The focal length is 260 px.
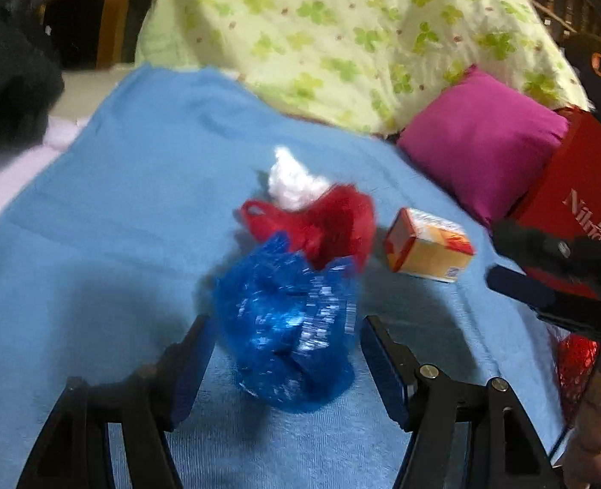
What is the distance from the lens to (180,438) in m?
0.099

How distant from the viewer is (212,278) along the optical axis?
0.186 metres

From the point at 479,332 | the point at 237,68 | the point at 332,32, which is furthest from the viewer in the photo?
the point at 332,32

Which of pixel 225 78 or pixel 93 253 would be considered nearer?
pixel 93 253

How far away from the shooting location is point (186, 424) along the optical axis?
106mm

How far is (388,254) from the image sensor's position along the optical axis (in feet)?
0.842

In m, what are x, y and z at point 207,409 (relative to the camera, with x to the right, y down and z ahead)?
(-0.050, 0.091, 0.117)

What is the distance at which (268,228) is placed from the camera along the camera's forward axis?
0.203 m

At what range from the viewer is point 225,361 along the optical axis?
143 millimetres

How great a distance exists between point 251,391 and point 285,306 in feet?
0.164

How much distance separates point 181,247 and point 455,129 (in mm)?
561

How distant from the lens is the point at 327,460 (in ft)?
0.365

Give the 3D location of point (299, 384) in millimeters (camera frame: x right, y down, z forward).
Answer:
(0, 71, 120)

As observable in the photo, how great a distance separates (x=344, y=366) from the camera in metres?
0.124

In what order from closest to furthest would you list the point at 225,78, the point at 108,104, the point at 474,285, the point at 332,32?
the point at 474,285
the point at 108,104
the point at 225,78
the point at 332,32

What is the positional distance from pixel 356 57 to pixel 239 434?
3.102ft

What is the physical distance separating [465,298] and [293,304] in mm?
220

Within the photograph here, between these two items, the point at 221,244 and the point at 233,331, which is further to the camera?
the point at 221,244

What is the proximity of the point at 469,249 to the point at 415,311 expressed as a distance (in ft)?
0.287

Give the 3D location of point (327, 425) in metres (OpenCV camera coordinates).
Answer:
(0.018, 0.106, 0.128)

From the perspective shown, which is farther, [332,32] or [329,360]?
[332,32]

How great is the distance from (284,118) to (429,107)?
1.221 ft

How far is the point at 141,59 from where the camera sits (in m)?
0.595
